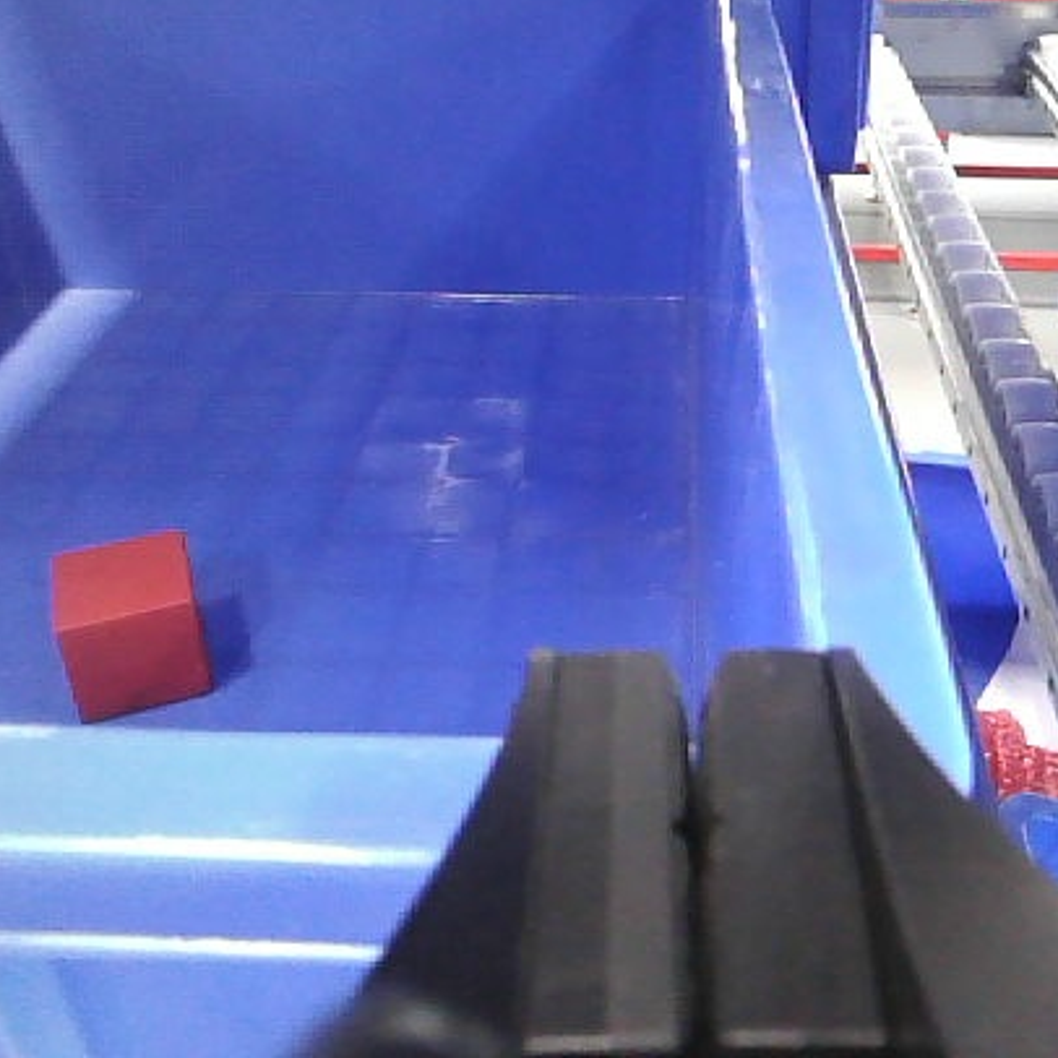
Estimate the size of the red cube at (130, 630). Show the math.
Actual span: about 4.8 cm
Edges: (110, 542), (148, 708)
Apparent span = sqrt((148 - 110)^2 + (708 - 542)^2) = 170 px
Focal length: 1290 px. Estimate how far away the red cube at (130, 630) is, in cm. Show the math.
Depth = focal length * actual span / apparent span = 1290 * 4.8 / 170 = 36.4 cm
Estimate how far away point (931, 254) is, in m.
0.698
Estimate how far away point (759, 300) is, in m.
0.226
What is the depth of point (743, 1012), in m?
0.070
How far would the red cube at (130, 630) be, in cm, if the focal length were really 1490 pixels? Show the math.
Depth = focal length * actual span / apparent span = 1490 * 4.8 / 170 = 42.1 cm
